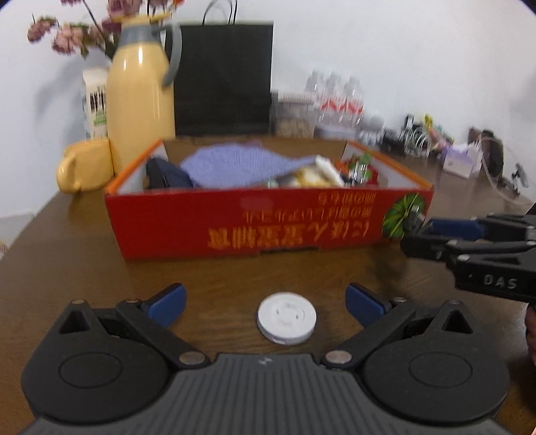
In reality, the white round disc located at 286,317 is 4.1 cm wide.
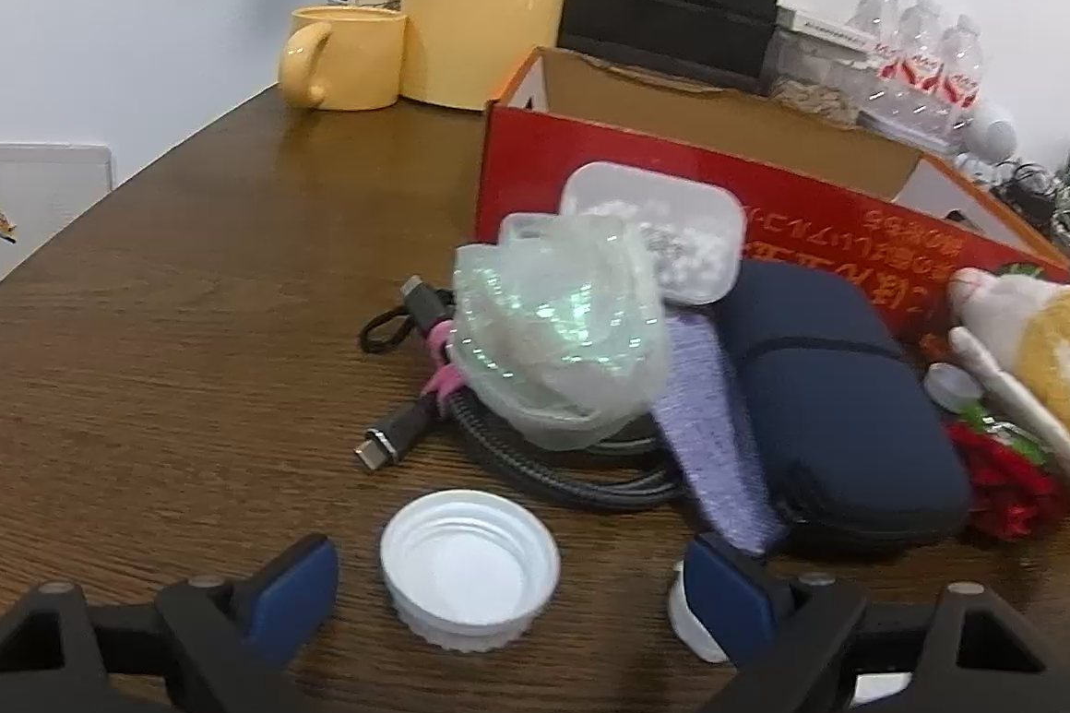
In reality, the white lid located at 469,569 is 4.2 cm wide.
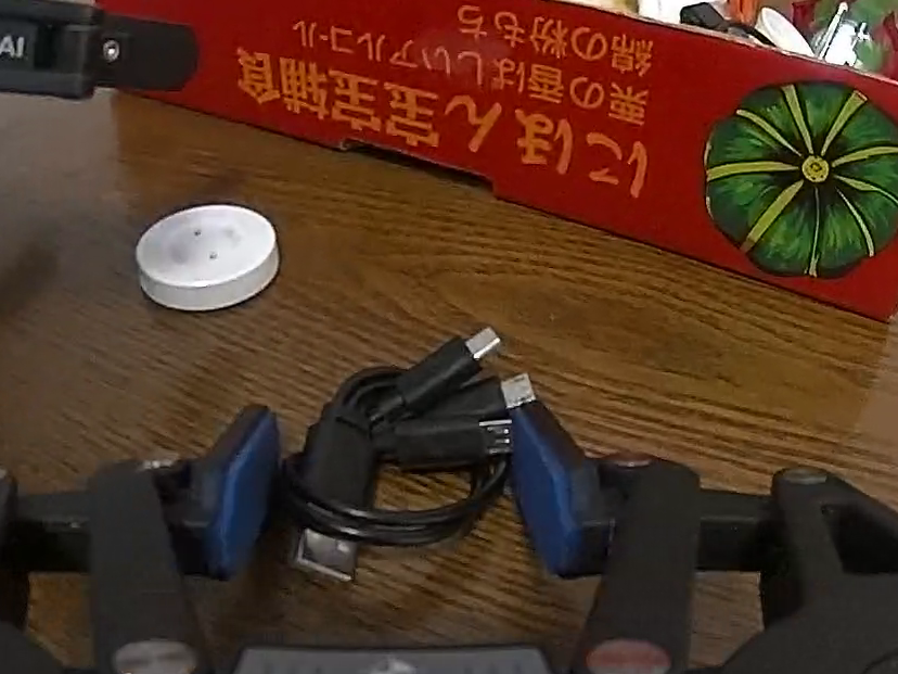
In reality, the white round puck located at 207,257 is 4.0 cm wide.
